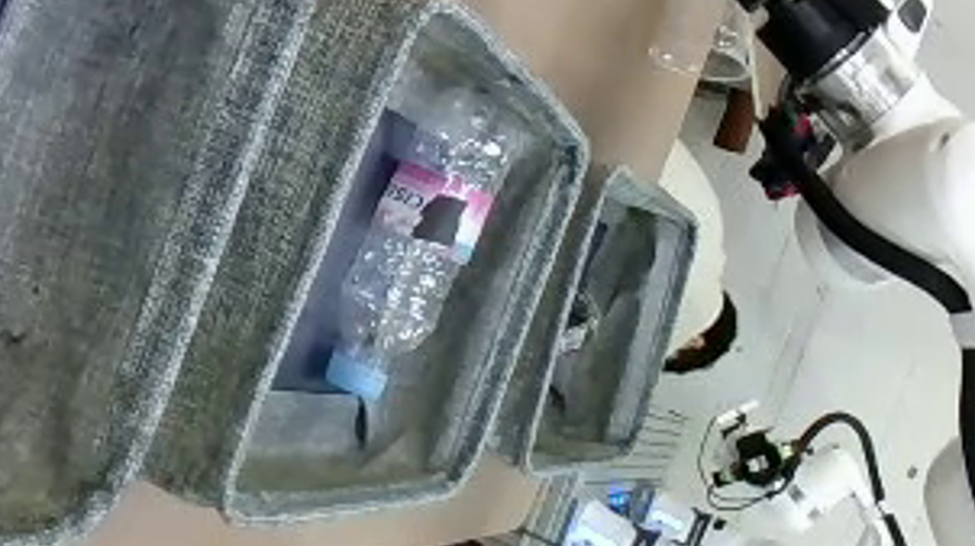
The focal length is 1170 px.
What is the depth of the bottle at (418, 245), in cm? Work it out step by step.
Physical span ≈ 5.0 cm
Endpoints: (371, 225), (460, 263)
Apparent span = √((460 − 371)² + (263 − 225)²) = 97 px
Depth = focal length × physical span / apparent span = 1170 × 5.0 / 97 = 60.3 cm
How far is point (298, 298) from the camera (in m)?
0.412
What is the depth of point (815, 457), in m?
1.943
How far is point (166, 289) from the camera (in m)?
0.347
